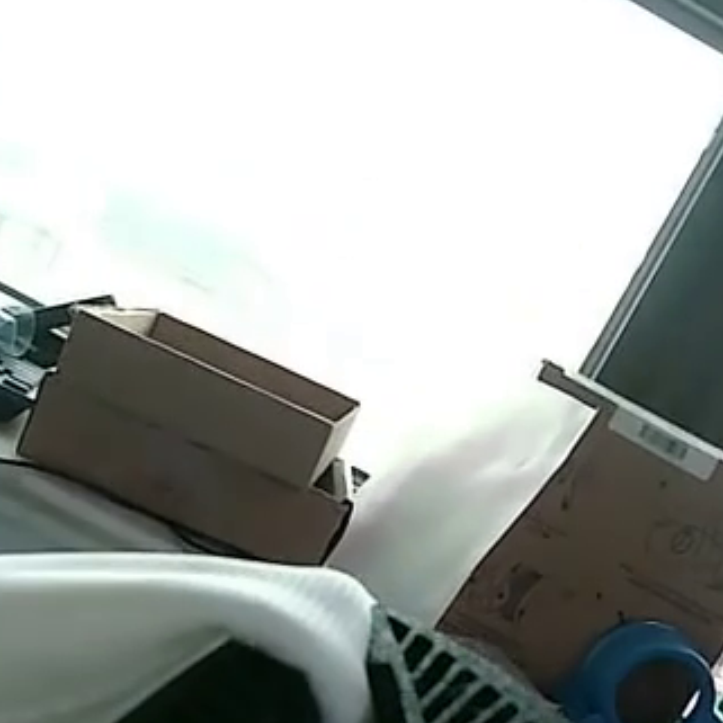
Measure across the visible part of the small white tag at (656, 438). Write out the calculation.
Actual span ≈ 6.9 cm
Edges: (613, 414), (713, 471)
Span in the image = √((713 - 613)² + (471 - 414)²) = 115 px
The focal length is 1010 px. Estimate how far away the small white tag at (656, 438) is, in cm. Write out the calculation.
Depth = focal length · actual span / span in the image = 1010 · 6.9 / 115 = 60.6 cm
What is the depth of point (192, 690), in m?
0.111
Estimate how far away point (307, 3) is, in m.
0.763
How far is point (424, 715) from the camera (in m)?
0.110
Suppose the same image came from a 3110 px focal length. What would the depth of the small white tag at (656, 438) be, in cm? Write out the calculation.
Depth = focal length · actual span / span in the image = 3110 · 6.9 / 115 = 186.6 cm
